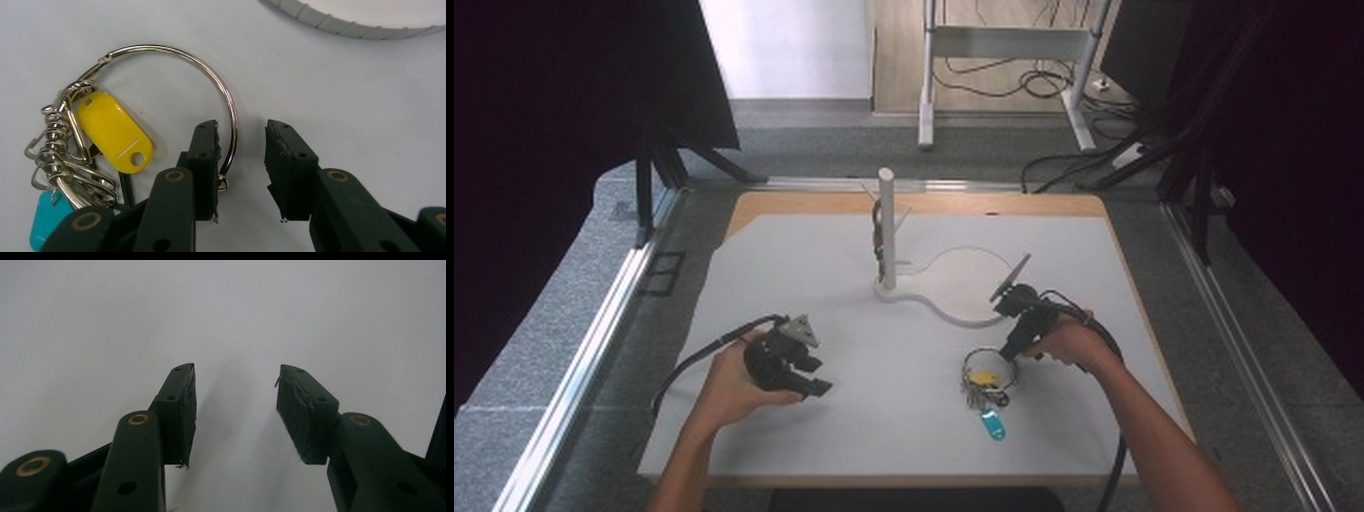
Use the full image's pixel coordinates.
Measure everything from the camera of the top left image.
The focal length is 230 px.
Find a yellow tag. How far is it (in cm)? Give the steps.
Position in the image: (113, 130)
Opposite edges: (84, 97), (145, 167)
Span in pixels = sqrt((145 - 84)^2 + (167 - 97)^2) = 93 px
Physical span ≈ 4.8 cm
Depth = focal length * physical span / span in pixels = 230 * 4.8 / 93 = 11.9 cm
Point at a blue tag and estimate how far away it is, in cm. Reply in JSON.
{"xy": [47, 216], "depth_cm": 12.8}
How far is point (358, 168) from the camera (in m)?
0.12
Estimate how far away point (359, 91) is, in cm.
11.0
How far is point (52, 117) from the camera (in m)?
0.11
